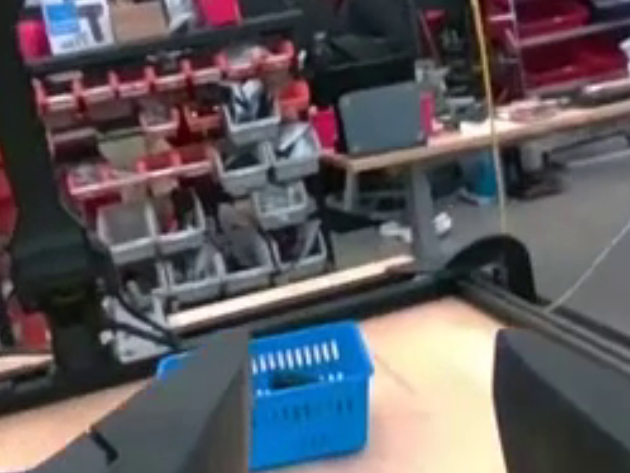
Query: Along the viewing direction, how far away is the basket at pixel (289, 398)?
(1) 2.27 meters (2) 0.53 meters (3) 4.68 meters (4) 1.10 meters
Result: 2
Query: Which of the two, the point at (411, 332) or the point at (127, 211), is further from the camera?
(1) the point at (411, 332) (2) the point at (127, 211)
Result: 2
Query: Tell me the distance between the camera and the point at (330, 175).
(1) 2.62 meters (2) 1.00 meters (3) 4.25 meters (4) 1.62 meters
Result: 1
Query: From where the camera stands, is the point at (562, 256) or the point at (41, 433) closer?
(1) the point at (562, 256) (2) the point at (41, 433)
Result: 2
Query: quick q: the point at (600, 188) farther from cam than the point at (120, 355)?
(1) Yes (2) No
Result: 1
Query: How far do you reckon the point at (411, 332) is from the basket at pixel (289, 398)?
(1) 0.07 meters (2) 0.47 meters (3) 0.13 meters (4) 0.24 meters
Result: 4
Query: Could you tell me how far apart the point at (562, 256) and the point at (41, 433) really are?
(1) 2.05 meters (2) 3.29 meters
Result: 2
